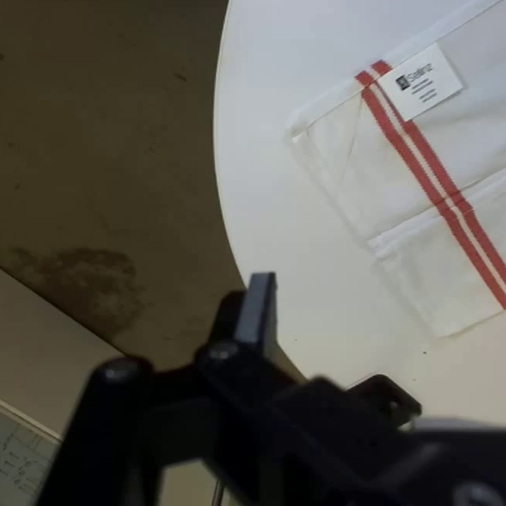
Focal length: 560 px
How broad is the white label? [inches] 2.0 inches.
